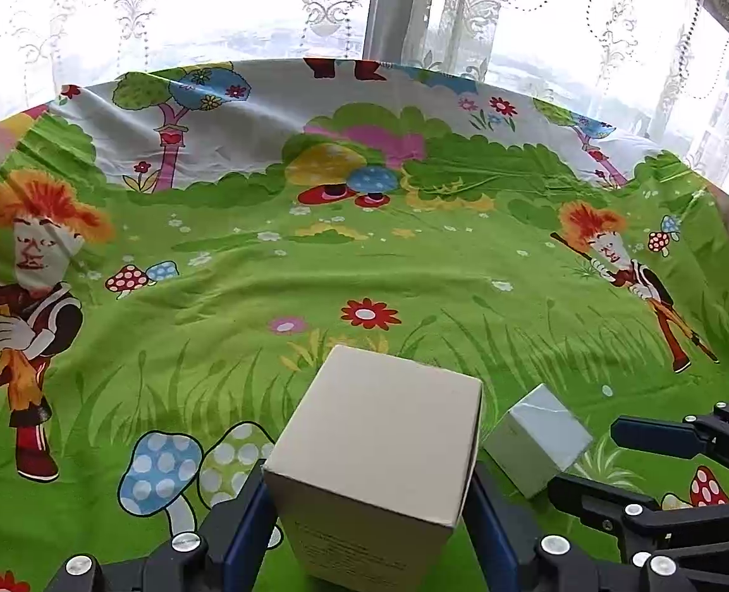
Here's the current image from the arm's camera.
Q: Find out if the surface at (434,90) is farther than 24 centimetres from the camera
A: yes
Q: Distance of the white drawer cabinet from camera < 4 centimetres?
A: not found
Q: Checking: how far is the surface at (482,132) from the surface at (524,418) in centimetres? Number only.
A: 42.8
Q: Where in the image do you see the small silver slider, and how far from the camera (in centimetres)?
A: no small silver slider in view
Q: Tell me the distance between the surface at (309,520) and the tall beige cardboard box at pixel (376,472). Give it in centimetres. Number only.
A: 2.9
